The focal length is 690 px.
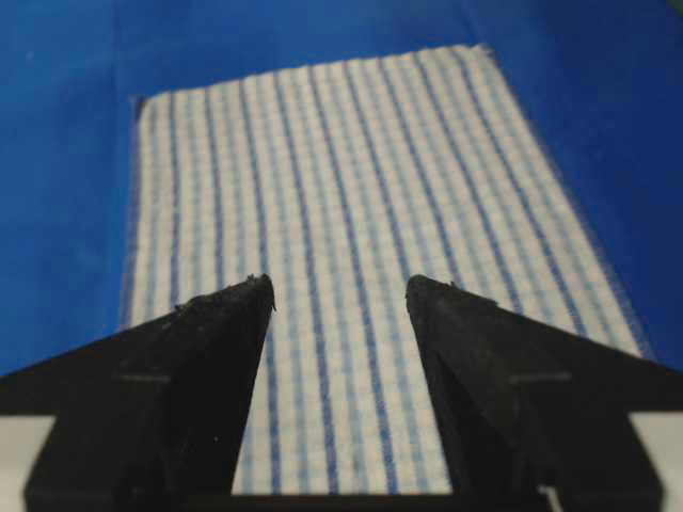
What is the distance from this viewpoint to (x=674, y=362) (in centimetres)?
34.6

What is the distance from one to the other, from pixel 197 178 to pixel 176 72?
5.12 inches

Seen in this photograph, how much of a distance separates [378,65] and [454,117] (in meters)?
0.08

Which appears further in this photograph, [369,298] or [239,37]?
[239,37]

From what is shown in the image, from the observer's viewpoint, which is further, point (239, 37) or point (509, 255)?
point (239, 37)

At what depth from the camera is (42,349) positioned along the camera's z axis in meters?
0.39

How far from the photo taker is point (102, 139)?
501 millimetres

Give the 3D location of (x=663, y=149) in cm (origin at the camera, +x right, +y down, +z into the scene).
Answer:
(20.6, -7.3, 43.7)

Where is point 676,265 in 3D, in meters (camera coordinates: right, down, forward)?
(0.186, -0.001, 0.381)

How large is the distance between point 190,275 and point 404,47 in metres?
0.26

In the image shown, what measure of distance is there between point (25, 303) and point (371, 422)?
0.728ft

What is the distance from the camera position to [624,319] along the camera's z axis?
36.1 centimetres

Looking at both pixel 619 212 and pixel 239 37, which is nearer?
pixel 619 212

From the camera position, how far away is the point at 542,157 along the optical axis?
1.453 feet

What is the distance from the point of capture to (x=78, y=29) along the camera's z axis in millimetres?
604

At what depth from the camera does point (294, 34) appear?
22.17 inches

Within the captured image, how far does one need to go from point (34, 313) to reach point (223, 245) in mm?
116

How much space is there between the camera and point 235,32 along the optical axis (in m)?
0.57

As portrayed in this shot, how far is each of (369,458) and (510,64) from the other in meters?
0.32

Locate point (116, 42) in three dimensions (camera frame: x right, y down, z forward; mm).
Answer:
(-185, -189, 583)

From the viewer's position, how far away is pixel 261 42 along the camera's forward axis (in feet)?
1.84
